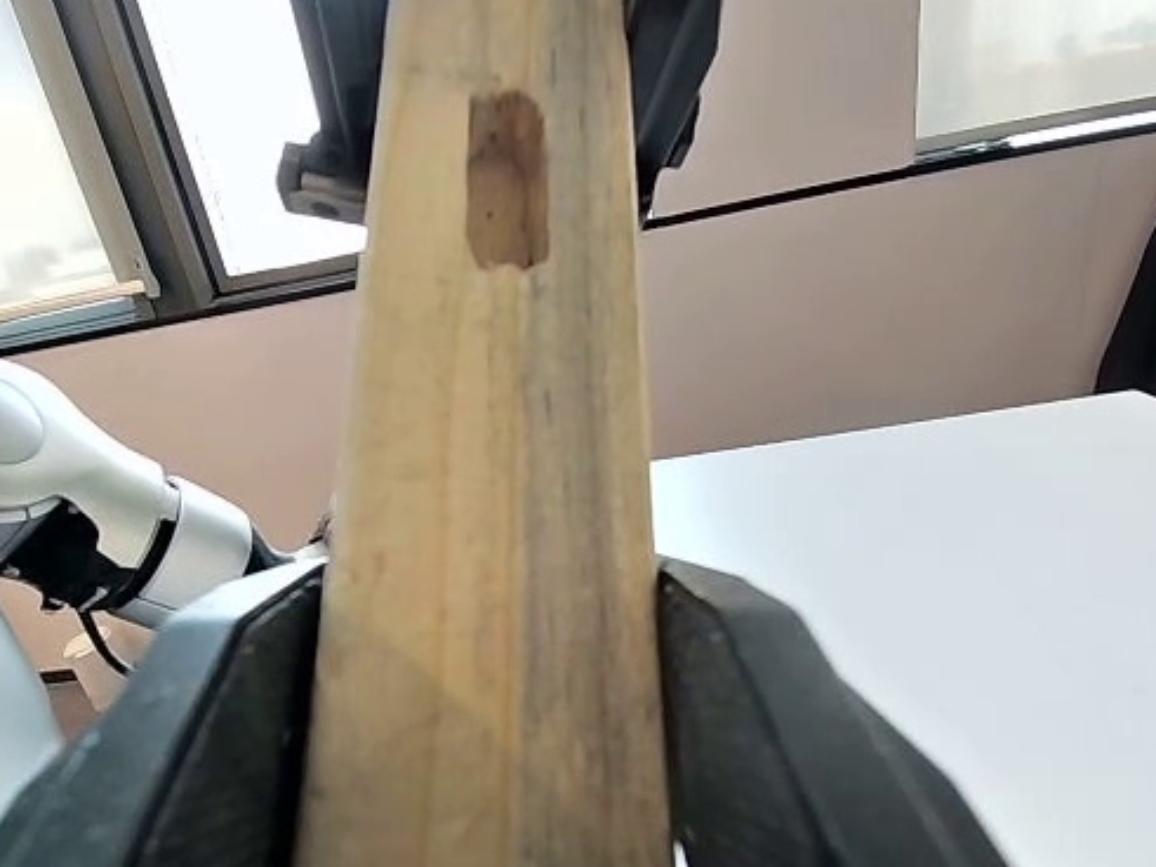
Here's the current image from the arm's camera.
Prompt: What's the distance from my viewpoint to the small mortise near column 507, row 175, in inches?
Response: 4.4 in

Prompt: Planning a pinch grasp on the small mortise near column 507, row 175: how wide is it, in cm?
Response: 1.2 cm

